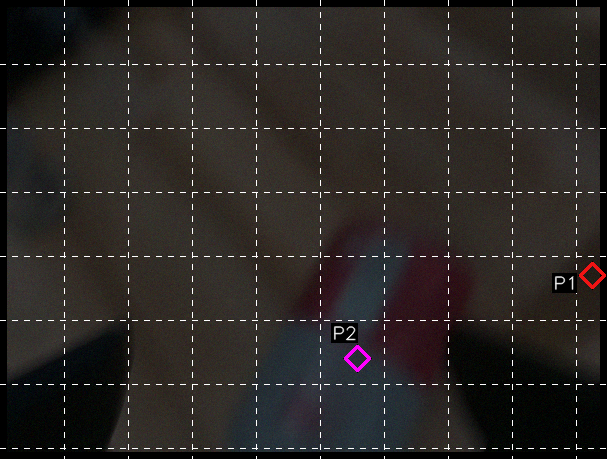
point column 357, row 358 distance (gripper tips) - 7 cm
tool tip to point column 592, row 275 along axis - 11 cm
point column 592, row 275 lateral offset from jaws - 15 cm to the right
